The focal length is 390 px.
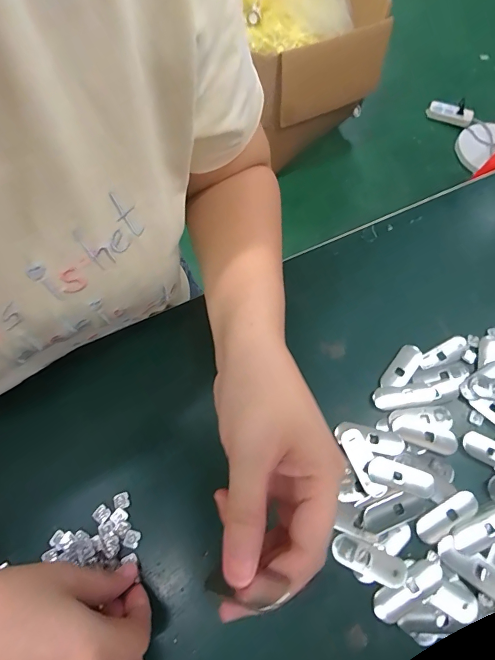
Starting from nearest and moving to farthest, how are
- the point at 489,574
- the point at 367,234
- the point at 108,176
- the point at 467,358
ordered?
the point at 108,176
the point at 489,574
the point at 467,358
the point at 367,234

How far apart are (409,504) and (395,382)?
0.304 feet

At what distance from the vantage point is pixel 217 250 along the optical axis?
289 millimetres

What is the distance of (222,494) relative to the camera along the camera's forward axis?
20.7 centimetres

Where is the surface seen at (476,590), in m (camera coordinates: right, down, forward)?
(0.152, 0.173, 0.259)

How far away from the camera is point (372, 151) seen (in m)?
1.406

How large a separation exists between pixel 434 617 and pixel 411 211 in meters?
0.352

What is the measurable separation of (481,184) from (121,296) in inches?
16.07

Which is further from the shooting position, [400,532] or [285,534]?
[400,532]

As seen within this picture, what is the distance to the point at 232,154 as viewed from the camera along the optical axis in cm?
28.4

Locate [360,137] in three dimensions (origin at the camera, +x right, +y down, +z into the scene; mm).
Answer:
(424, -722, 1460)

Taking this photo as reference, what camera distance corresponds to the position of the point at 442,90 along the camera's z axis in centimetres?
161.2

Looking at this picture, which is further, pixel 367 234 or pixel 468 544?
pixel 367 234

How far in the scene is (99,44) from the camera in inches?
6.76

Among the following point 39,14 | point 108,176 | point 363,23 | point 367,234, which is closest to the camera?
point 39,14

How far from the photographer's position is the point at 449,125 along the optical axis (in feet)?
4.746

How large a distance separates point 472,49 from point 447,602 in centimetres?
217.3

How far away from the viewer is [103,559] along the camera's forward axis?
0.855 feet

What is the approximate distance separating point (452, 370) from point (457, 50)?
6.665 feet

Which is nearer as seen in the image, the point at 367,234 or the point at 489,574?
the point at 489,574

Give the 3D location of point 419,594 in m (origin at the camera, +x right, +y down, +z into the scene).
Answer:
(0.114, 0.175, 0.258)

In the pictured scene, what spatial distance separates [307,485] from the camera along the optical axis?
7.09 inches

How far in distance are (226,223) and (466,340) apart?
234 millimetres
